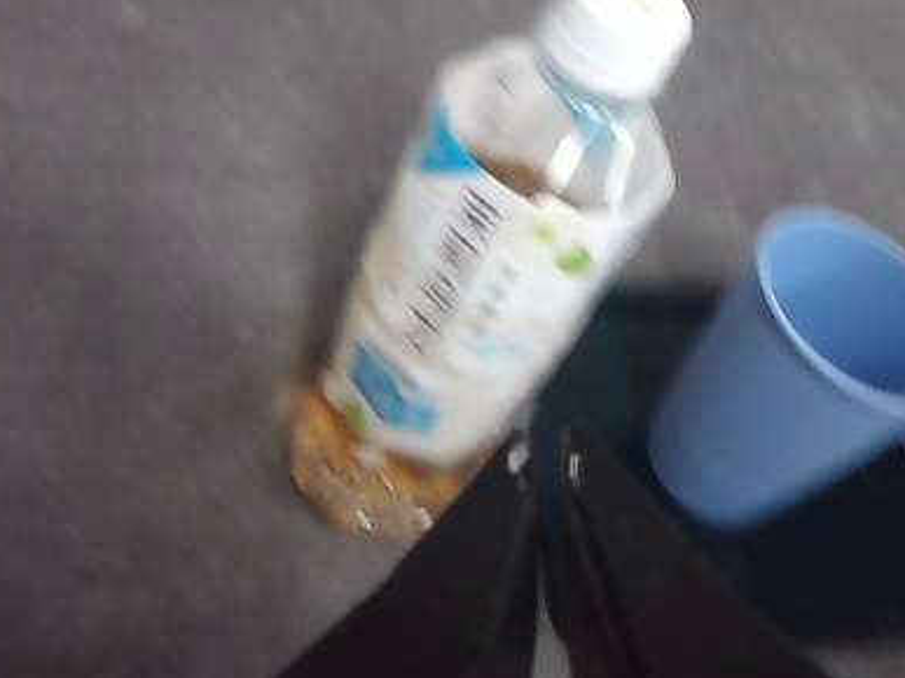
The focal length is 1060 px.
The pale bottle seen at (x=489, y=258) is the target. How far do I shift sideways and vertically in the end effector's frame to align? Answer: Go 1.6 cm left and 3.3 cm down.
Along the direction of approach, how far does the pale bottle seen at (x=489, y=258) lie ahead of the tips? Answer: Around 13.8 cm forward.
